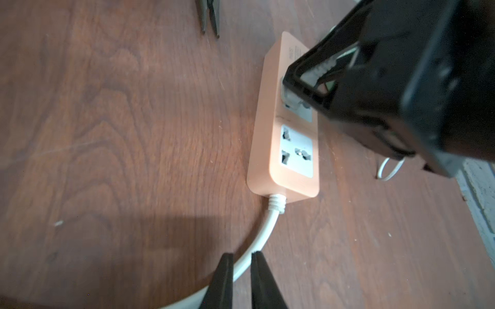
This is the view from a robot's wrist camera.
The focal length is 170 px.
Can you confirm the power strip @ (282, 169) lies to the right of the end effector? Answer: yes
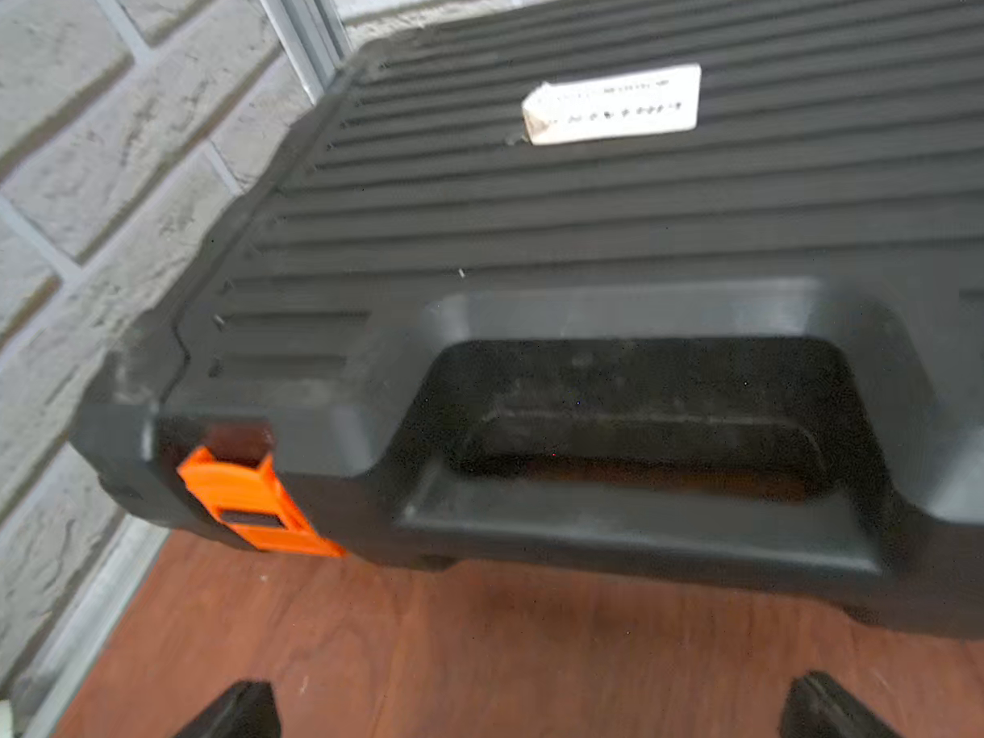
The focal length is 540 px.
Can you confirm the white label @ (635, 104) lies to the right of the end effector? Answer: yes
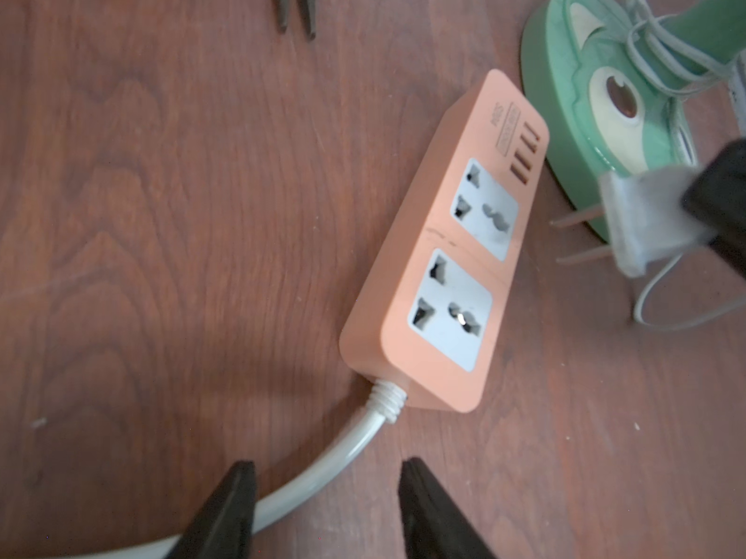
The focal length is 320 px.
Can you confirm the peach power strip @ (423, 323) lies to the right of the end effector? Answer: yes
